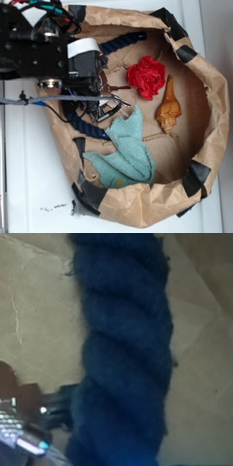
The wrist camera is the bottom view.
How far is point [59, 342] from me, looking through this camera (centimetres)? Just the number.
8.1
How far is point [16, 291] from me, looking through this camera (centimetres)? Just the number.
7.9
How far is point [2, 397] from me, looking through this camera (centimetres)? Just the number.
7.4
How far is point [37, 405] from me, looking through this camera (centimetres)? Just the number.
7.7
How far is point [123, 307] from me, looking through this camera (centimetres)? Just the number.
8.5
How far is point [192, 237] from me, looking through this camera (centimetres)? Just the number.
9.9
